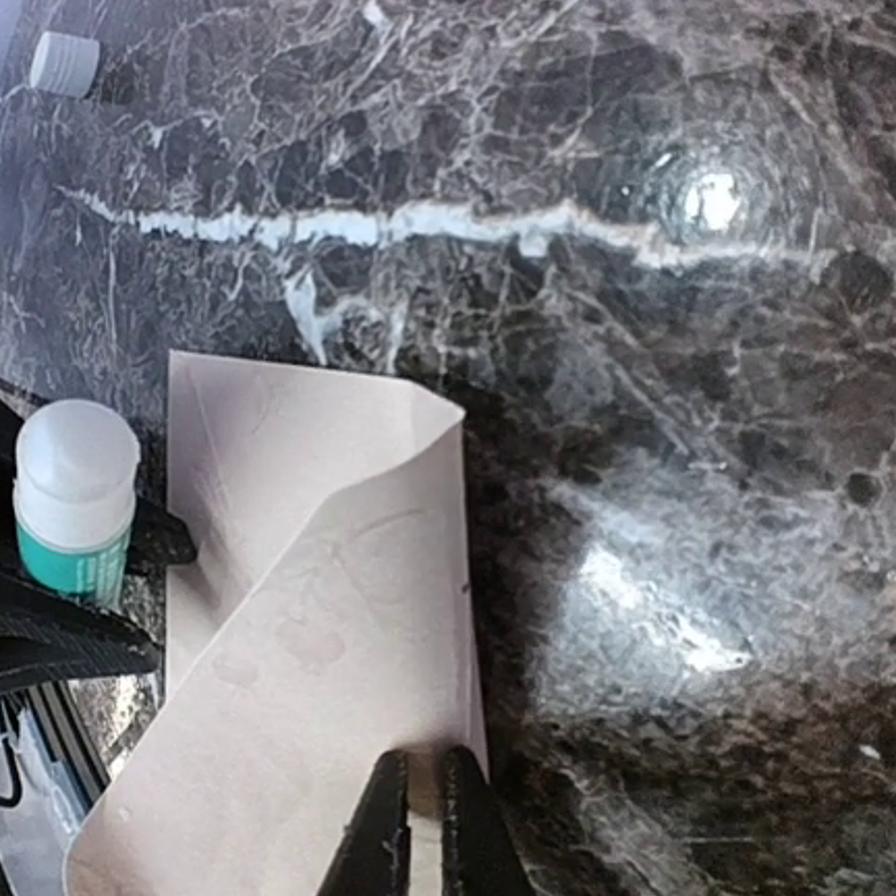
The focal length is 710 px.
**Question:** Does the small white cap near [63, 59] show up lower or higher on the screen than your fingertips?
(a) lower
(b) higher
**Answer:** b

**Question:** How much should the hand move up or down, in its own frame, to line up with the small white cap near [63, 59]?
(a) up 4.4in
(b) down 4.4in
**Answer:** a

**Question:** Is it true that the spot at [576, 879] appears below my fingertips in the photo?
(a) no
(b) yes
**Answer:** b

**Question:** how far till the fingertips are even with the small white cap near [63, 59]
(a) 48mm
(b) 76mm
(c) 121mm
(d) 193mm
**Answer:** d

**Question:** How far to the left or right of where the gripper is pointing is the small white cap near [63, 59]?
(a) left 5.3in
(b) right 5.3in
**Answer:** a

